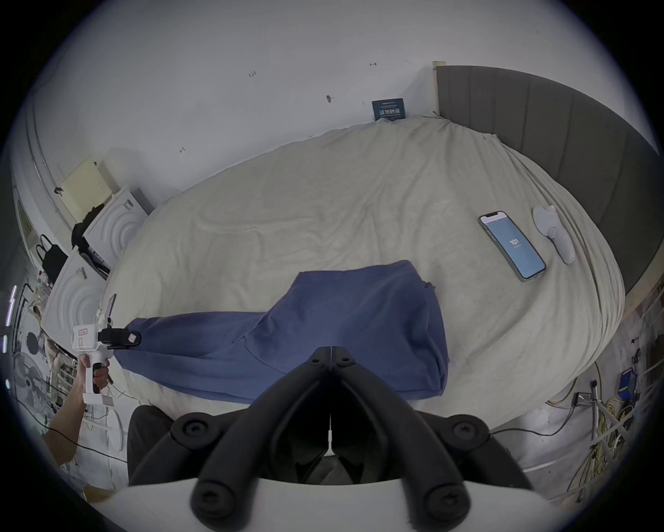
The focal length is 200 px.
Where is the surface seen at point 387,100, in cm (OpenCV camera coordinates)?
(30.4, -90.2, 79.2)

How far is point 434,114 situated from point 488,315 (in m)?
1.110

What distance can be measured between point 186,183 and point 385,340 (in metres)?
1.576

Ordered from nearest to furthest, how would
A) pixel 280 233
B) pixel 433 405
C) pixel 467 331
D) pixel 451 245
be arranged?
pixel 433 405, pixel 467 331, pixel 451 245, pixel 280 233

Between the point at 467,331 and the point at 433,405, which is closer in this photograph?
the point at 433,405

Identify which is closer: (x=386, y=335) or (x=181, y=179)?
(x=386, y=335)

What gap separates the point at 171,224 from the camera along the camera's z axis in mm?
659

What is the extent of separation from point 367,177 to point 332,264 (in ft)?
0.885

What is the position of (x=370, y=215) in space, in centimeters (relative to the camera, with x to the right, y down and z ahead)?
(7.4, -9.6, 36.1)

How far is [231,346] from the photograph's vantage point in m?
0.250

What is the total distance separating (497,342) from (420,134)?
0.698 metres

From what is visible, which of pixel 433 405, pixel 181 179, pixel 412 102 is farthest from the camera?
pixel 181 179

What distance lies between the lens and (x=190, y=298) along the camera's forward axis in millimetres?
352

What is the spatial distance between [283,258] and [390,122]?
92.4cm

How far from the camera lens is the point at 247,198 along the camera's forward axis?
543 millimetres

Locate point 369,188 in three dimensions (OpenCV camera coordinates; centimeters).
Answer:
(8.4, -17.5, 41.5)

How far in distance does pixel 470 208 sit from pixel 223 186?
2.814ft

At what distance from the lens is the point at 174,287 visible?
15.29 inches

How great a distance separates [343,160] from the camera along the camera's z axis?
538mm

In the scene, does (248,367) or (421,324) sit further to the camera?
(248,367)

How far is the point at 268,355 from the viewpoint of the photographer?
0.236 metres

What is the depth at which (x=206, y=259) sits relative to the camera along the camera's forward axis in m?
0.413

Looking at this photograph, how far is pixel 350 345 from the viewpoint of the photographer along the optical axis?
21.1cm
